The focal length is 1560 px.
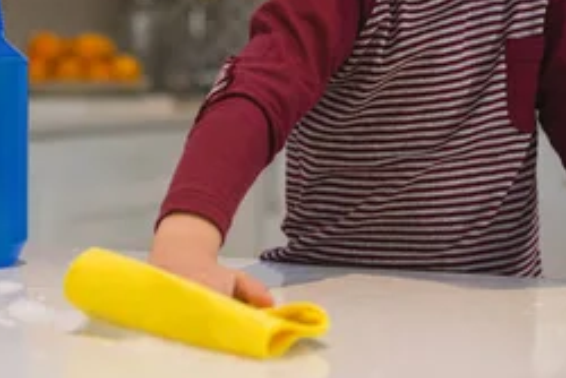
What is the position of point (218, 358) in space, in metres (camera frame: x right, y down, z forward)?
(-0.03, 0.08, 0.71)

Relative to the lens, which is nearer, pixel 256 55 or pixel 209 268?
pixel 209 268

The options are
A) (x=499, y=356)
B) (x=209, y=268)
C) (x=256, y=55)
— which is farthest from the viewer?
(x=256, y=55)

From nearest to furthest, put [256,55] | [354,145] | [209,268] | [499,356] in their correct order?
[499,356], [209,268], [256,55], [354,145]

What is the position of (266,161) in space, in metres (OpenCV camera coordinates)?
(-0.01, -0.02, 0.98)

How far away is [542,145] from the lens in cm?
325

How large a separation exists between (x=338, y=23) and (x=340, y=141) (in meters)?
0.16

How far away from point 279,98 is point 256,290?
0.75ft

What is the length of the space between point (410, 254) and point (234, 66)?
329mm

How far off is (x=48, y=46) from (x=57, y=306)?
2694mm

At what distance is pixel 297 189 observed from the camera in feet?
4.34

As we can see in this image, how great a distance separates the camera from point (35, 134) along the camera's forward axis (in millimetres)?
2885

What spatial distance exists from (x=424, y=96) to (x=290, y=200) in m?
0.16

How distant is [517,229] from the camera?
1.32 m

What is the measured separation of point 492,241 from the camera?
130 cm

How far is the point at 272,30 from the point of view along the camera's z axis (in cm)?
109

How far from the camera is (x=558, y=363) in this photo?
70cm

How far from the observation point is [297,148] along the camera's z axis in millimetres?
1310

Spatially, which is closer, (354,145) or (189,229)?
(189,229)

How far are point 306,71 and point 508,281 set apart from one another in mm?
212

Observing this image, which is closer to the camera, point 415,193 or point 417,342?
point 417,342

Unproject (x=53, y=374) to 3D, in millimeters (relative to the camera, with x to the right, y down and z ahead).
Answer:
(-99, 80, 672)

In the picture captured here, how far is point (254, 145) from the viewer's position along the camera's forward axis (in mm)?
973
